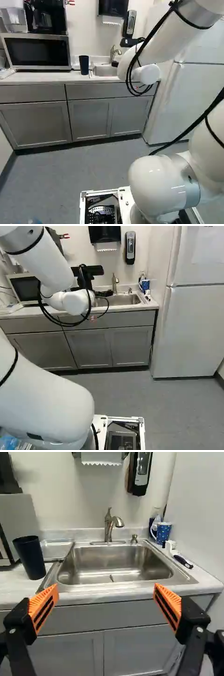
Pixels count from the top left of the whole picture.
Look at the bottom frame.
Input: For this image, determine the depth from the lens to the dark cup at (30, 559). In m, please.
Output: ~0.474 metres
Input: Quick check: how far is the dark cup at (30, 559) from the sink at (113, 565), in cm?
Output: ~55.8 centimetres
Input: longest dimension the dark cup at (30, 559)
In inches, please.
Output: ~7.4 inches
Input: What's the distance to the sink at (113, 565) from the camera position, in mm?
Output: ~903 millimetres
